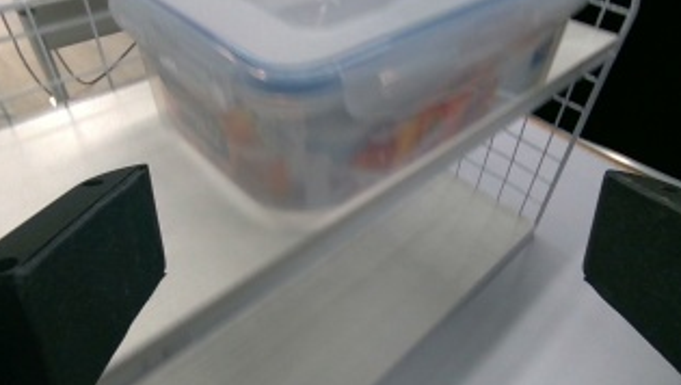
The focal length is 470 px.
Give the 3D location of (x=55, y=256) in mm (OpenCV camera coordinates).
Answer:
(-40, 9, 66)

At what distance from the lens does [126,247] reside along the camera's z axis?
0.084m

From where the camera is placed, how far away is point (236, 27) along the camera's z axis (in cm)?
16.7

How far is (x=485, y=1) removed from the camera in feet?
0.635

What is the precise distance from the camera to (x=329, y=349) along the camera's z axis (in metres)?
0.343

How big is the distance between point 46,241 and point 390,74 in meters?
0.123

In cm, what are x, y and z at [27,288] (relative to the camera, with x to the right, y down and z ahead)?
(-4.1, 1.2, 6.0)

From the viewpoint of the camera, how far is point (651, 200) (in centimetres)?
7.9

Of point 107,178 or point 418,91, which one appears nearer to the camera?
point 107,178

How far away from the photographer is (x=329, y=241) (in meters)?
0.189

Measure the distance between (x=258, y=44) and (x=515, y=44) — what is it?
12.2 centimetres

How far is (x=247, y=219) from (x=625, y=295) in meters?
0.136

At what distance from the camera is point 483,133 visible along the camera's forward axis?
0.773ft

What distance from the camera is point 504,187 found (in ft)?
1.633

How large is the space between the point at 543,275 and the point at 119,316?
405 mm

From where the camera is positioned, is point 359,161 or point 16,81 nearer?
point 359,161

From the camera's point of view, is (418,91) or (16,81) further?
(16,81)

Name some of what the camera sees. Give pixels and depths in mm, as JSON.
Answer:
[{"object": "container", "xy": [349, 50], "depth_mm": 156}]
